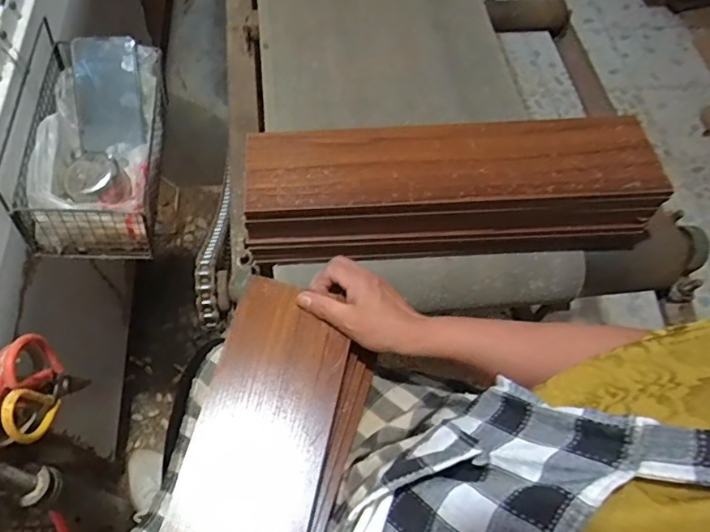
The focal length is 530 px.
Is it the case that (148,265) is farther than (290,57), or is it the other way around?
(148,265)

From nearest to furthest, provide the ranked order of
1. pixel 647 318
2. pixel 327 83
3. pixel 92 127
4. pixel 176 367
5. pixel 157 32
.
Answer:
pixel 92 127 < pixel 327 83 < pixel 176 367 < pixel 647 318 < pixel 157 32

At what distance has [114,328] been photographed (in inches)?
43.84

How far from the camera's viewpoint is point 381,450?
20.33 inches

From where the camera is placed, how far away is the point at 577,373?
0.318 metres

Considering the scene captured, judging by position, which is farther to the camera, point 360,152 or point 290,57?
point 290,57

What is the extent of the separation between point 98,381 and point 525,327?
855 mm

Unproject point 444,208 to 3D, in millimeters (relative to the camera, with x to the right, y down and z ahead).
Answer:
(99, -65, 610)

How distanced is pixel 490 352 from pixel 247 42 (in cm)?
77.6

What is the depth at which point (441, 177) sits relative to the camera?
2.028ft

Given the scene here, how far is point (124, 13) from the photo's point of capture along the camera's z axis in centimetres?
139.7

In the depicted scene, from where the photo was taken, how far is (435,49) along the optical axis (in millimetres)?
878

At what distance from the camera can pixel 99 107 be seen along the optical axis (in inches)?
25.25

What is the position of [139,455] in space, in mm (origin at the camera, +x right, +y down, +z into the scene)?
(-376, 331, 900)

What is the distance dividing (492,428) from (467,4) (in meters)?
0.871

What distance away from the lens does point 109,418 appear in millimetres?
1054

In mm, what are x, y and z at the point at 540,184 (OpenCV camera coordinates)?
(208, -92, 620)

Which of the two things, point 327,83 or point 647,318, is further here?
point 647,318

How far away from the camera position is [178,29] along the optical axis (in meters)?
2.076

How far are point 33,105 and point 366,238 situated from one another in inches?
16.30

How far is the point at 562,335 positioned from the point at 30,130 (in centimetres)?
58.9

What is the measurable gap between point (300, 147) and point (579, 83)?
64.0 centimetres

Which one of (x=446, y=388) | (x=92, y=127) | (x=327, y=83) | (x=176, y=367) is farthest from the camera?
(x=176, y=367)
